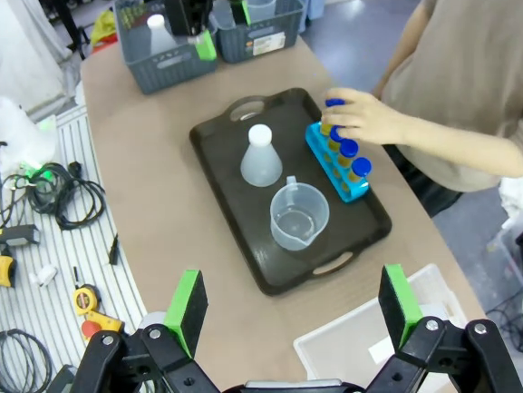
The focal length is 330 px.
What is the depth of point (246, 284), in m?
0.585
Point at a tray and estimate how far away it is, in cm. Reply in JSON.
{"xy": [361, 222], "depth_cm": 64.2}
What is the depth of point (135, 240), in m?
0.602
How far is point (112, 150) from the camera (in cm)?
67.7
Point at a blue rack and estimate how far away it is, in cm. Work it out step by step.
Position in the image: (316, 141)
Opposite edges: (305, 130), (360, 196)
Apparent size = √((360 − 305)² + (196 − 130)²) = 86 px
True size ≈ 18.0 cm
Distance from the camera = focal length × true size ÷ apparent size = 330 × 18.0 ÷ 86 = 69.1 cm
